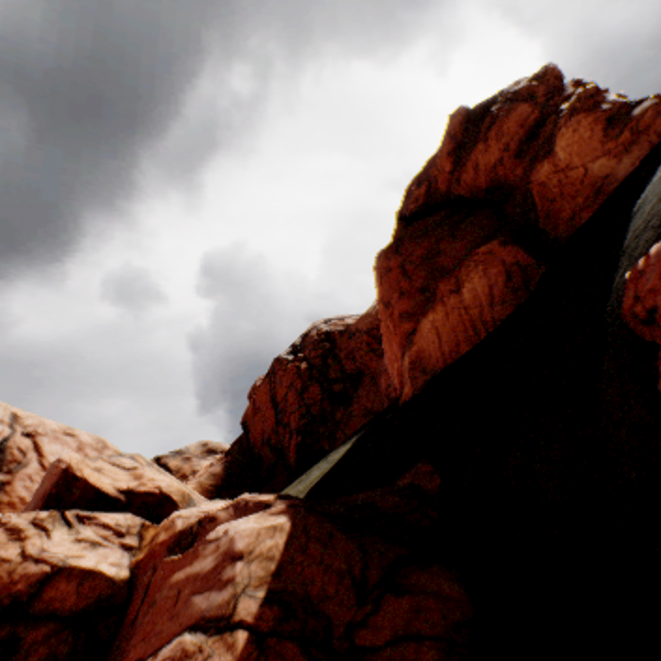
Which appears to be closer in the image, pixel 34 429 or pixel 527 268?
pixel 527 268

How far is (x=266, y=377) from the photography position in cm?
4719

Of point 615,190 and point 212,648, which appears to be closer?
point 212,648

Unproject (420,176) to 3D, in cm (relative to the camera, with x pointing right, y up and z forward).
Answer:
(346, 629, 2570)

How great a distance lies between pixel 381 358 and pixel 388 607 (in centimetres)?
2883

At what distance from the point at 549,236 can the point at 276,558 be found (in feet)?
45.0

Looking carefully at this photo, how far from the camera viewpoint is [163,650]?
1095cm

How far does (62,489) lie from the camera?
18.7 metres

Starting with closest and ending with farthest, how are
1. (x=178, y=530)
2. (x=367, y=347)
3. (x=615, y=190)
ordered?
1. (x=178, y=530)
2. (x=615, y=190)
3. (x=367, y=347)

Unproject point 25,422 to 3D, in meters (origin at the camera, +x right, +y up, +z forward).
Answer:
(-34.31, -10.40, 62.37)

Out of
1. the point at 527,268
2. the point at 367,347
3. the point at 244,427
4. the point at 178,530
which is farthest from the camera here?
the point at 244,427

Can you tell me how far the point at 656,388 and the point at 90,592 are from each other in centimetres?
1331

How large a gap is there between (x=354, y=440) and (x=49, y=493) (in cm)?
1501

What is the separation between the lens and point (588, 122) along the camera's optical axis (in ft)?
59.3

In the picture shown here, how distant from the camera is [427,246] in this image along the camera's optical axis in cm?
2343

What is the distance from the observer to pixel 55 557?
1533 cm

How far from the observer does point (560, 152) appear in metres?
18.8

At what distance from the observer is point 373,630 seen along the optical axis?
1039 centimetres

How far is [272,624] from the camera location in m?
10.7

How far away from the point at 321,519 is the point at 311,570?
1657 mm

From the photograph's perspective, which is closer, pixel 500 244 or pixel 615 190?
pixel 615 190

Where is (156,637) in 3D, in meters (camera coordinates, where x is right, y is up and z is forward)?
(-3.64, -6.39, 11.97)

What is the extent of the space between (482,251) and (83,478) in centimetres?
1543
